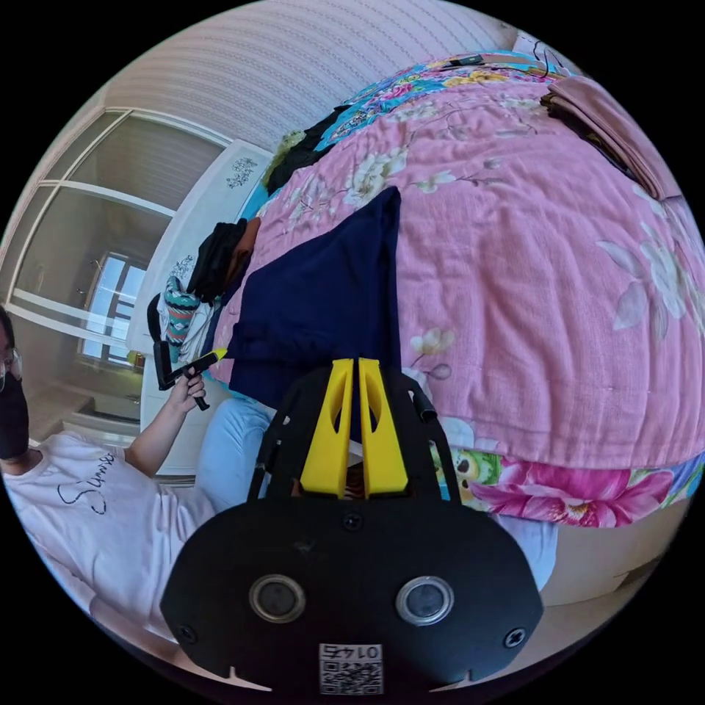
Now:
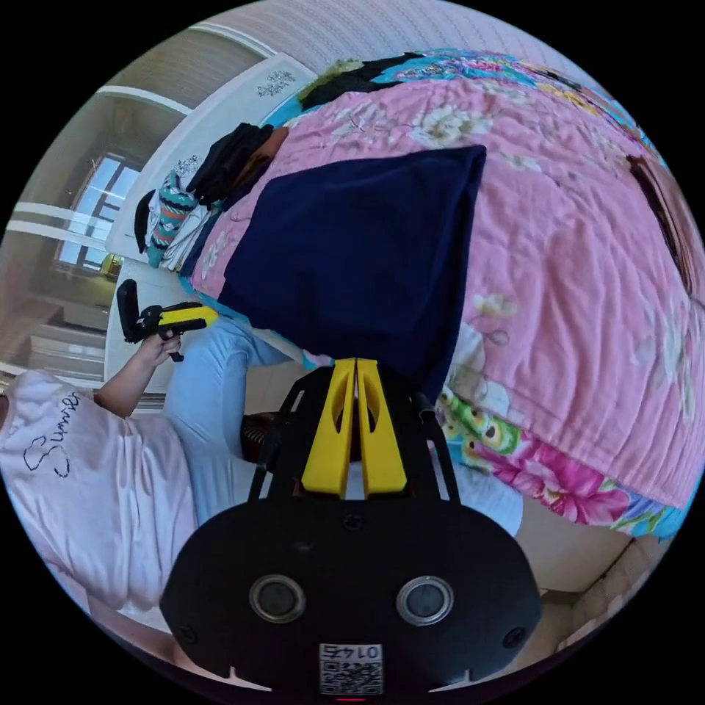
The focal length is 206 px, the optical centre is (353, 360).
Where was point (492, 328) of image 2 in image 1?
[433, 365]
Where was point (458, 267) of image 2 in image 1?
[391, 318]
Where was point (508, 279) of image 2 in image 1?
[442, 309]
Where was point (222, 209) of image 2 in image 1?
[223, 304]
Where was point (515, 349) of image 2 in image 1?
[461, 378]
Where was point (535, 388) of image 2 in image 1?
[496, 411]
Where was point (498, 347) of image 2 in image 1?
[441, 382]
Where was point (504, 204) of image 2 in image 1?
[422, 237]
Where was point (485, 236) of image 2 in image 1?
[411, 277]
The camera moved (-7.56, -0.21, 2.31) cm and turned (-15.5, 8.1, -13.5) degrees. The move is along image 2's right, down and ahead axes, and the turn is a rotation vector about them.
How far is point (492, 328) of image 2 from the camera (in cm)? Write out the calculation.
Match in image 1: (433, 365)
Lens distortion: too large to triangulate
Depth ≈ 16.1 cm
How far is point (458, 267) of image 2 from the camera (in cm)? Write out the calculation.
Match in image 1: (391, 318)
Lens distortion: too large to triangulate
Depth ≈ 17.4 cm
